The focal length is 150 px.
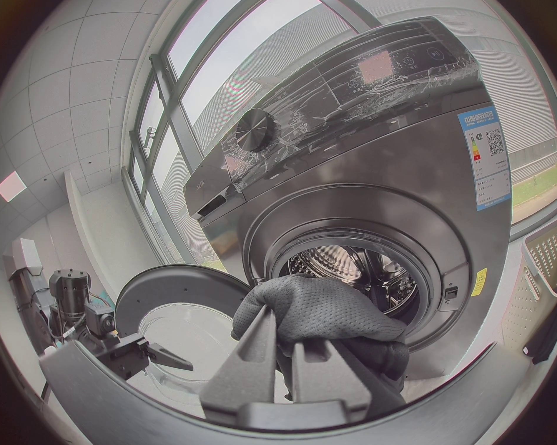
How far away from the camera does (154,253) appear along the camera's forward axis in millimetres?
2605

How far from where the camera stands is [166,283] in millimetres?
273

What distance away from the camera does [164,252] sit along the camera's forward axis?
2.700m

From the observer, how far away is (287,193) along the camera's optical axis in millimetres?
213

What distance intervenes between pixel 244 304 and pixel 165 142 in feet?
7.145

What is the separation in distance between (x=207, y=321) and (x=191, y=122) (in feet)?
5.245

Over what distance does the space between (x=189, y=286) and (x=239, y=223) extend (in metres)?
0.179

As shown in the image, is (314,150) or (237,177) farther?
(237,177)

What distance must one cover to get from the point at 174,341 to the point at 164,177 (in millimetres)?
2220

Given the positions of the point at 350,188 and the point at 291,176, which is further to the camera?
the point at 291,176

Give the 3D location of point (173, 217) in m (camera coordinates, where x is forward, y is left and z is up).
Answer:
(2.126, 1.659, 0.073)

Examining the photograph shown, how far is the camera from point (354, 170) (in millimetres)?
156

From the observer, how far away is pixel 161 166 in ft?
5.645

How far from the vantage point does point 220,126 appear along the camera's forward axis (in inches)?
40.00

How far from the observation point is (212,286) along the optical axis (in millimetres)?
306

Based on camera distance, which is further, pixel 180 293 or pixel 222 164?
pixel 180 293

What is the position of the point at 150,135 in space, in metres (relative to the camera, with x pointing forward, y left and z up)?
(1.464, 1.674, 1.138)

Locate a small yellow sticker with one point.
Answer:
(482, 282)
